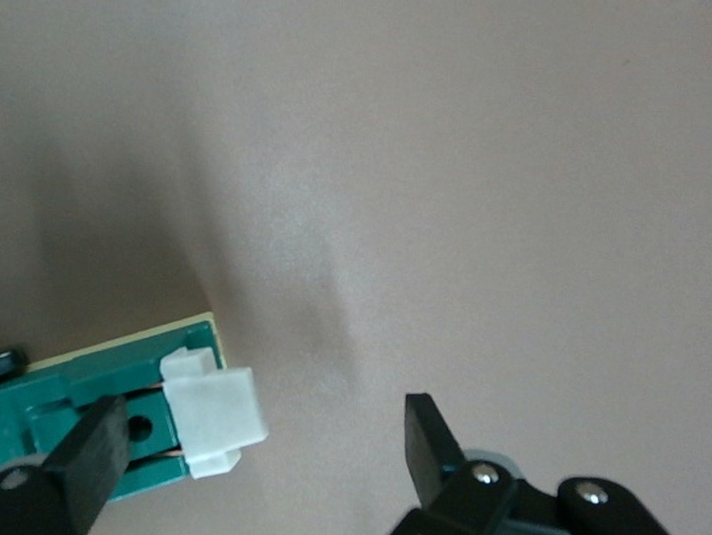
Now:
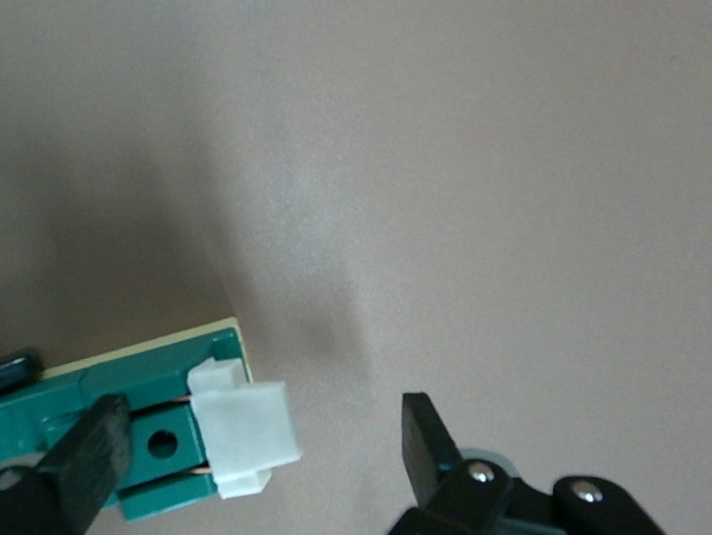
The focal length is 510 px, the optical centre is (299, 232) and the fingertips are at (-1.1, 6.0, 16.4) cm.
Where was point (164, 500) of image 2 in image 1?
[140, 481]
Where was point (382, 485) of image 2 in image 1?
[357, 472]
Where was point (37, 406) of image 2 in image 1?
[21, 396]
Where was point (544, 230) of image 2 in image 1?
[511, 228]
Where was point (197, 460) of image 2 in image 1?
[171, 444]
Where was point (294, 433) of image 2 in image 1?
[261, 415]
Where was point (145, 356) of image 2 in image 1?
[123, 348]
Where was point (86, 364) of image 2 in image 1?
[69, 357]
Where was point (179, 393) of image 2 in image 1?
[153, 380]
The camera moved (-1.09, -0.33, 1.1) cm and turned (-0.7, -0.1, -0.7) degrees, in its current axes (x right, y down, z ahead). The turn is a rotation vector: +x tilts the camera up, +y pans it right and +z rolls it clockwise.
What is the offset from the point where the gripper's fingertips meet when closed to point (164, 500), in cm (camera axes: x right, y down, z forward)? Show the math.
In image 1: (140, 481)
Lens distortion: small
With the camera's turn undone = (140, 481) rotated by (0.7, 0.1, 0.7) degrees = (139, 471)
Disparity in y = 471 - 500 = -29 px
Pixels from centre = 471 - 232 = 239 px
Depth = (focal length * move down - pixels from centre * move ahead) / disparity = (510 * (-0.33) - 239 * 1.1) / (-29) = (-168.3 - 262.9) / (-29) = -431.2 / (-29) = 14.9 cm
Right of the camera = (x - centre x) * depth / focal length = (164 - 299) * 14.9 / 510 = -3.9 cm
Down from the camera = (y - centre y) * depth / focal length = (500 - 232) * 14.9 / 510 = 7.8 cm
Offset = (right, down, depth) - fingertips = (-3.9, 7.8, 14.9) - (-1.1, 6.0, 16.4) = (-2.8, 1.8, -1.5) cm
Between the fingers? maybe
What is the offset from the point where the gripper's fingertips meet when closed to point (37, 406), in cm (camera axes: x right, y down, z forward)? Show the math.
In image 1: (21, 396)
Lens distortion: small
With the camera's turn undone = (21, 396) rotated by (0.7, 0.1, 0.7) degrees = (21, 386)
Disparity in y = 386 - 406 = -20 px
Pixels from centre = 386 - 232 = 154 px
Depth = (focal length * move down - pixels from centre * move ahead) / disparity = (510 * (-0.33) - 154 * 1.1) / (-20) = (-168.3 - 169.4) / (-20) = -337.7 / (-20) = 16.9 cm
Right of the camera: about -8.8 cm
Down from the camera: about 5.9 cm
Offset = (right, down, depth) - fingertips = (-8.8, 5.9, 16.9) - (-1.1, 6.0, 16.4) = (-7.7, -0.1, 0.5) cm
Between the fingers? no
